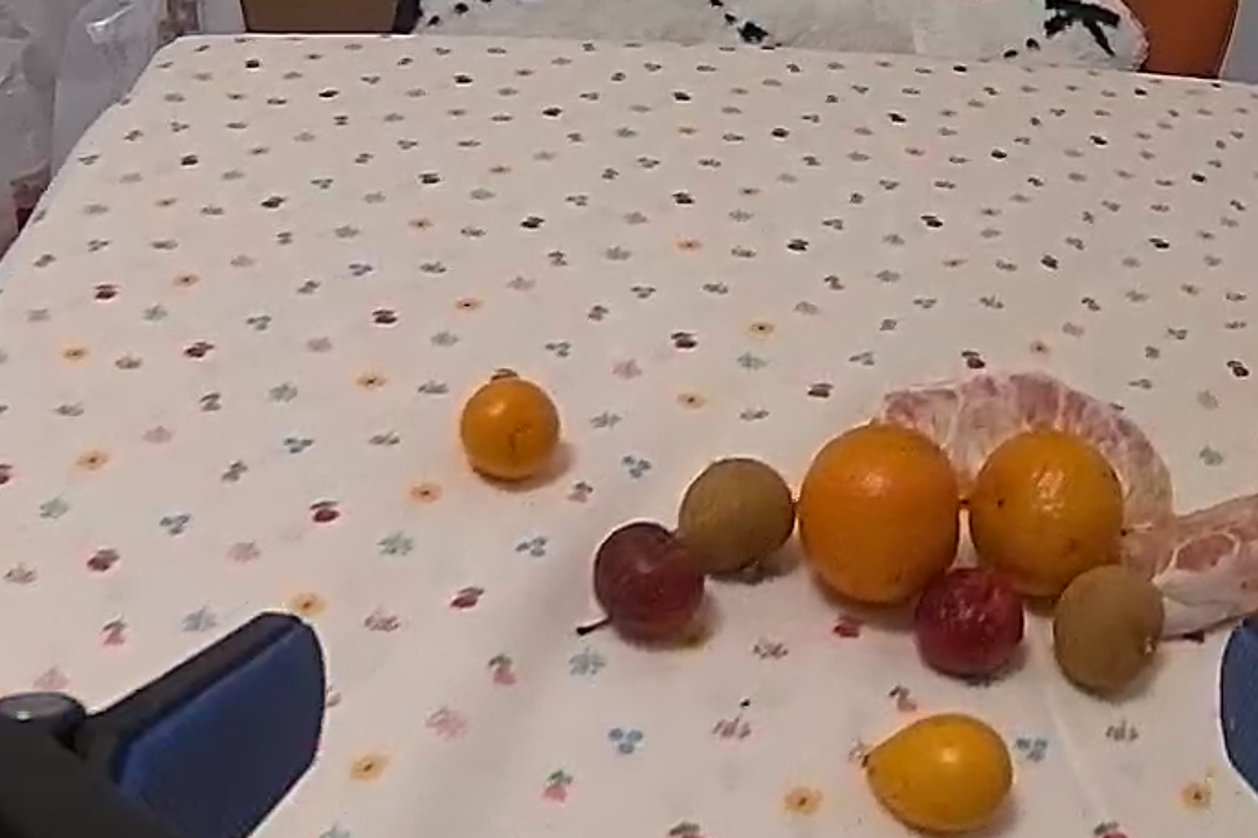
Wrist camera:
(1) Does a 0.8 inches opening suffice to grasp the small orange seen at column 882, row 486 across its width? (yes/no)
Solution: No
